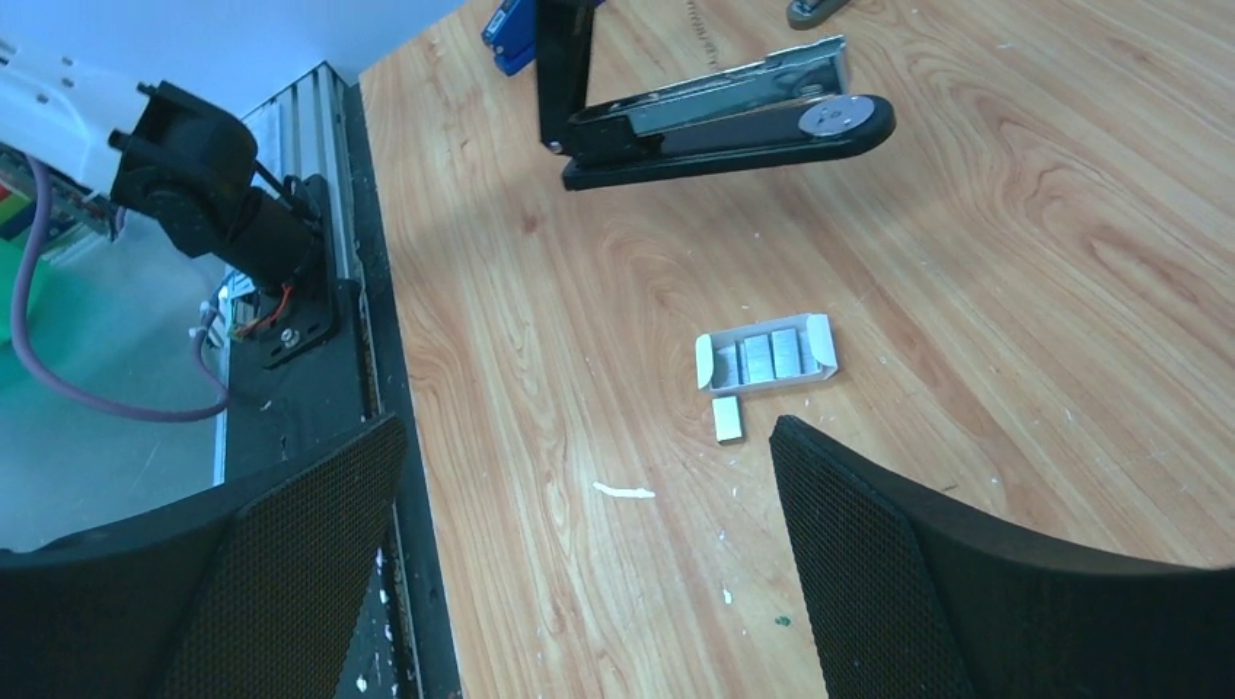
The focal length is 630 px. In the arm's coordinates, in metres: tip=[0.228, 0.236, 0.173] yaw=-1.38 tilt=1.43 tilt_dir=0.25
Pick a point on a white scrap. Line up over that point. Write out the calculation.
White scrap: pixel (637, 494)
Going straight down, the gripper lands at: (734, 567)
Gap right in the picture ≈ -0.045 m
Gap up in the picture ≈ 0.038 m
Picture right, in the arm's axes = (cos(yaw), sin(yaw)) = (cos(-1.38), sin(-1.38)) = (0.190, -0.982)
Picture up, in the arm's axes = (-sin(yaw), cos(yaw)) = (0.982, 0.190)
Move = gap right × picture right + gap up × picture up = -0.045 × (0.190, -0.982) + 0.038 × (0.982, 0.190) = (0.029, 0.051) m
Target = tip + move = (0.228, 0.236) + (0.029, 0.051) = (0.257, 0.287) m
Distance to move = √(0.029² + 0.051²) = 0.059 m
Lined up already (within 0.02 m)? 0.059 ≥ 0.02, so no
